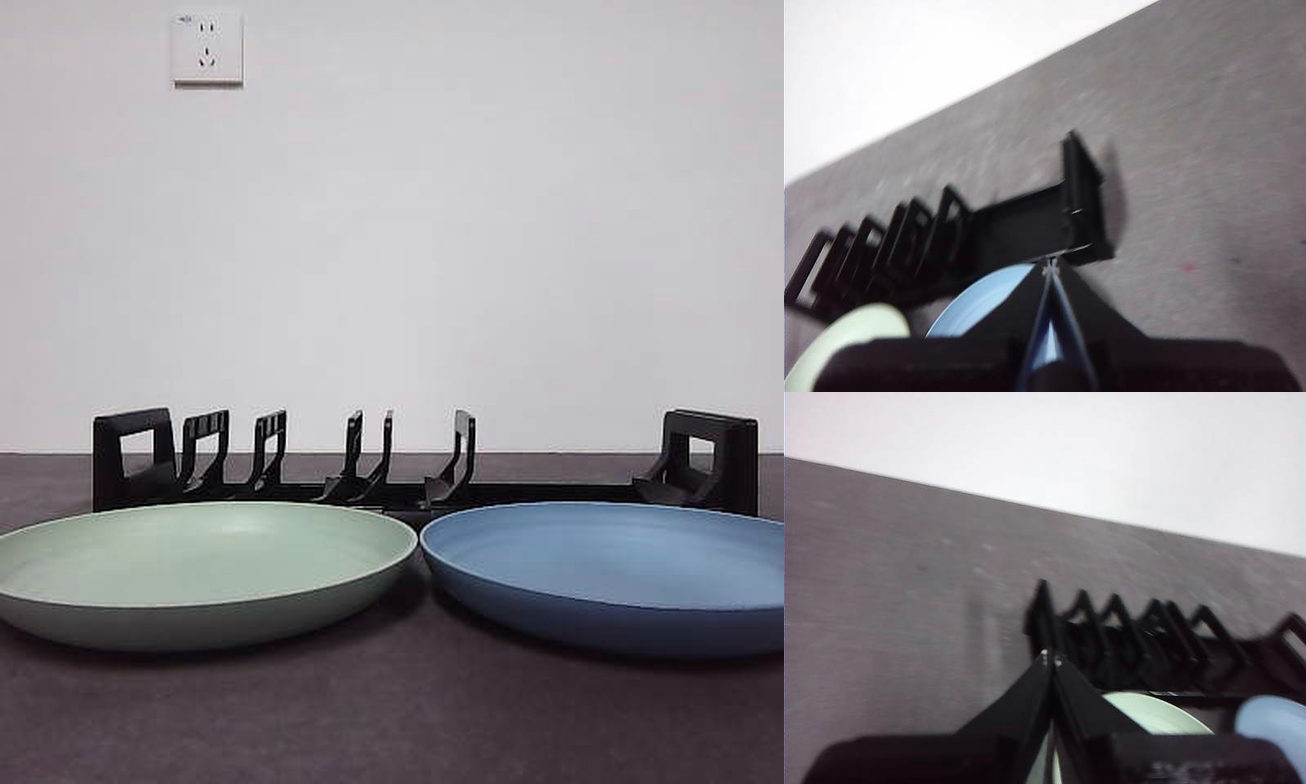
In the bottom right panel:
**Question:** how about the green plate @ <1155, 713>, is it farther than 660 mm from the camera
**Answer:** No.

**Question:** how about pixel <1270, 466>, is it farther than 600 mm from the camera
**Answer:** Yes.

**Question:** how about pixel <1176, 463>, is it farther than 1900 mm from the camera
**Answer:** No.

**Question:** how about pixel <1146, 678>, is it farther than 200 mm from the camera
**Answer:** Yes.

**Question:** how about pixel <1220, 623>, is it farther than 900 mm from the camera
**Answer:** No.

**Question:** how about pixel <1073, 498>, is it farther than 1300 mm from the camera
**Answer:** No.

